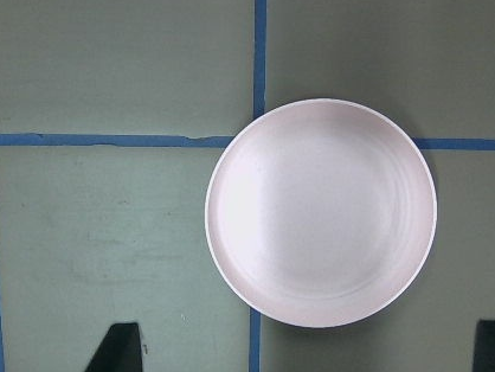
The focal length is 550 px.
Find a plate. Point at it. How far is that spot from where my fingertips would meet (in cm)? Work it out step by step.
Where the fingertips would meet: at (306, 335), depth ≈ 15.9 cm
Plate: at (321, 203), depth ≈ 49.0 cm
Ahead = object depth − fingertip depth = 49.0 − 15.9 = 33.1 cm
Right of the fingertips ≈ 3.7 cm
Down from the fingertips ≈ -3.6 cm
Distance = √(ahead² + right² + down²) = √(33.1² + 3.7² + (-3.6)²) = 33.5 cm
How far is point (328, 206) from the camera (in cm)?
49.1
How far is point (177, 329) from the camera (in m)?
0.514
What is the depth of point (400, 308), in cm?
51.4
